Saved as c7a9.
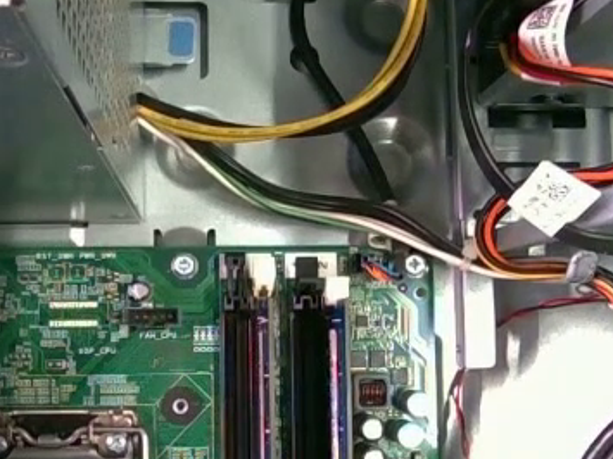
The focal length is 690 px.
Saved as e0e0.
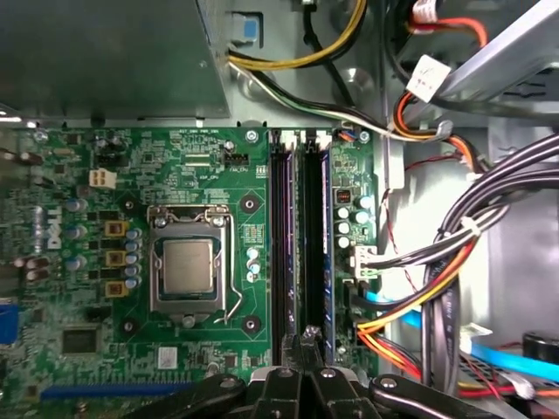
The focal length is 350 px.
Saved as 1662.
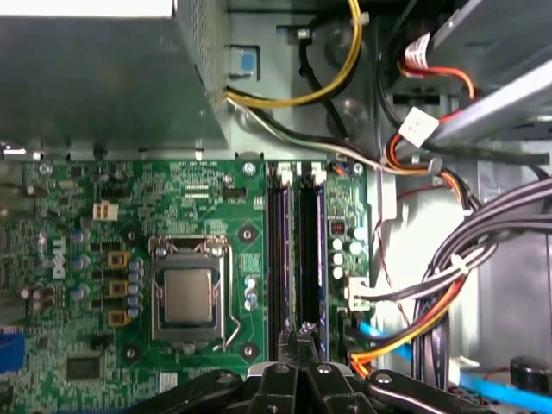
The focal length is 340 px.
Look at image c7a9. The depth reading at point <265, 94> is 0.235 metres.
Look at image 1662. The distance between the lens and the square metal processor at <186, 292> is 0.216 metres.
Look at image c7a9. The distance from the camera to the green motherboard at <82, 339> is 0.204 metres.
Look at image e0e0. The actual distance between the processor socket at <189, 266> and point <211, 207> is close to 0.039 metres.
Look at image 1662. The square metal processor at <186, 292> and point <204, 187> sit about 0.069 metres from each other.
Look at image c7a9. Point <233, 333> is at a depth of 0.208 metres.
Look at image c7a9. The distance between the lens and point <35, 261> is 0.206 metres.
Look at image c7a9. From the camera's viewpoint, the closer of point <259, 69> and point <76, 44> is point <76, 44>.
